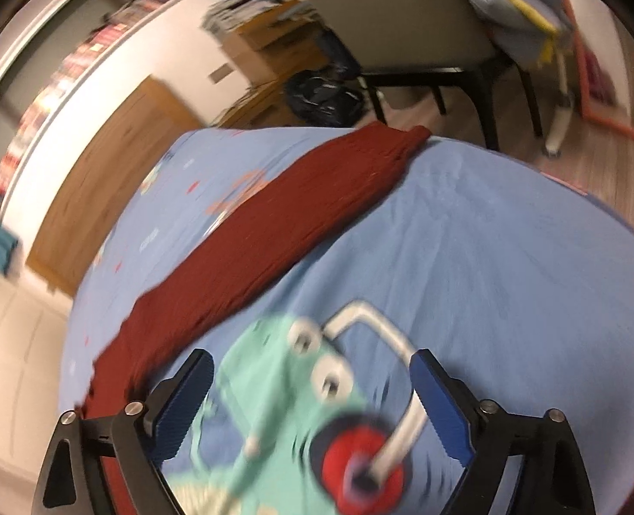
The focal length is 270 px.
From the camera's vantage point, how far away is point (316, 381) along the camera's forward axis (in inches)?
5.13

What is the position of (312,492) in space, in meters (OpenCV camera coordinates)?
(-0.002, 0.115, 0.092)

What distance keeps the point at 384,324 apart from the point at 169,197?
2.104 ft

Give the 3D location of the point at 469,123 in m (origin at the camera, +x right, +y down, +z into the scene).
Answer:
(0.693, -0.629, 0.961)

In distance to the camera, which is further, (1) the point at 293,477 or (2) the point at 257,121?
(2) the point at 257,121

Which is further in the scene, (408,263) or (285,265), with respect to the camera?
(285,265)

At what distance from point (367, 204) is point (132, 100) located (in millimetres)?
1883

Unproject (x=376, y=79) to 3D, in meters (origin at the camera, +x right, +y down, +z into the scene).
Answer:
(0.186, -0.564, 0.683)

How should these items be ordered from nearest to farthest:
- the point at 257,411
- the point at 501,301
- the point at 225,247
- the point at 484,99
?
the point at 501,301 → the point at 257,411 → the point at 225,247 → the point at 484,99

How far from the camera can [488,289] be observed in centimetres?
10.8

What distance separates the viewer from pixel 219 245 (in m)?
0.267

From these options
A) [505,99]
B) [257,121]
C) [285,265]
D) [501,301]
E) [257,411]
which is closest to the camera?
[501,301]

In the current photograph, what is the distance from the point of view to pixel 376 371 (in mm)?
116

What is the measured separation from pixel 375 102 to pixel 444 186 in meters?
0.853

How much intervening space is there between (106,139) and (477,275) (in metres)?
1.986

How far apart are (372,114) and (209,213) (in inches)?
56.33

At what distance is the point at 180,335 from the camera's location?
21.6 cm

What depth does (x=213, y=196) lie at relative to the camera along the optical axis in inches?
14.55

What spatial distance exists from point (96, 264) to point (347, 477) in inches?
61.93

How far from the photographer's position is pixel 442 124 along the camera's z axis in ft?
3.428

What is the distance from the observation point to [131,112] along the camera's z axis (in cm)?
122.6

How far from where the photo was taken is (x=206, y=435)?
5.46 inches

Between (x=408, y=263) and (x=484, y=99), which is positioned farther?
(x=484, y=99)
